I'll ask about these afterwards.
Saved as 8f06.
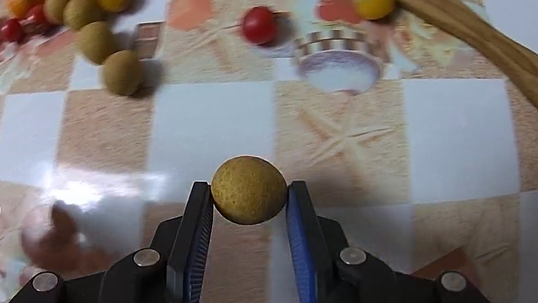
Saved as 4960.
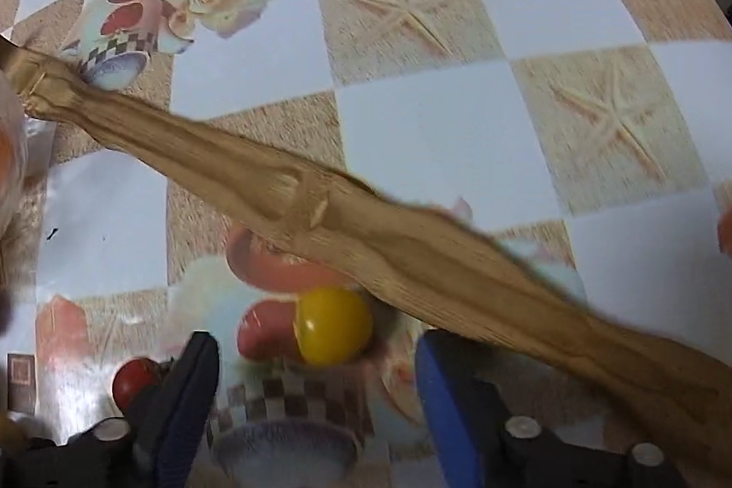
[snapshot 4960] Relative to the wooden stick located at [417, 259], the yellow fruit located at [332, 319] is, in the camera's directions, 0.024 m left, 0.015 m down and 0.008 m back.
